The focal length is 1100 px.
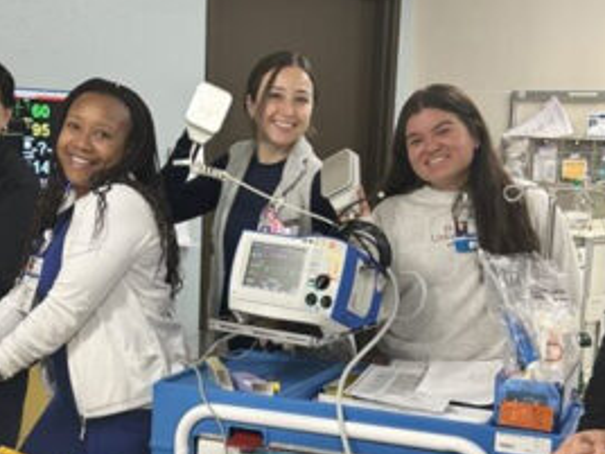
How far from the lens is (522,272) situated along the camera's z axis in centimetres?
204

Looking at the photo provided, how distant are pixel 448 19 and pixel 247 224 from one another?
8.47 ft

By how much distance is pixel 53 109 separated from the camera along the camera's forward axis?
11.9 ft

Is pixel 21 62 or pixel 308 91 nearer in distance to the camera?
pixel 308 91

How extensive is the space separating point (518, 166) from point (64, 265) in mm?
2882

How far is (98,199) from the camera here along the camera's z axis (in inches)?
86.3

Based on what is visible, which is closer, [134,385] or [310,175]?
[134,385]

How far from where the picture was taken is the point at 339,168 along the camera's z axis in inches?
91.7

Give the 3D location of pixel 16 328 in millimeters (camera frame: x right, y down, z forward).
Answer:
(-571, 202, 2161)

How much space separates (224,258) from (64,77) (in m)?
1.24

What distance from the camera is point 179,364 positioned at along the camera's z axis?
7.47 ft

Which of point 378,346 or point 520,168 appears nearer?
point 378,346

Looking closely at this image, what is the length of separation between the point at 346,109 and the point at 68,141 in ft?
9.28

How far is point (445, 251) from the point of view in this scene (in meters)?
2.31

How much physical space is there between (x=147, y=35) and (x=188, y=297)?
99cm

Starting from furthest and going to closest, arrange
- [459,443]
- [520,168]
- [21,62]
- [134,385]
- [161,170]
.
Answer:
[520,168] → [21,62] → [161,170] → [134,385] → [459,443]

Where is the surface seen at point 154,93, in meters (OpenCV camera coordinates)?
(-0.54, -0.48, 4.01)

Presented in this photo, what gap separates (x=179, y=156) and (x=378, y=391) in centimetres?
90

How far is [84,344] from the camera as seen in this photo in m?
2.20

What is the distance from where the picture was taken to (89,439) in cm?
222

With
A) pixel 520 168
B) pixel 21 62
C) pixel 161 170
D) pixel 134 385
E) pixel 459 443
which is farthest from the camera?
pixel 520 168

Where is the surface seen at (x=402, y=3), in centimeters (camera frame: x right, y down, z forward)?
(45, -100, 508)

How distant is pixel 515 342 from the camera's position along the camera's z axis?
185cm
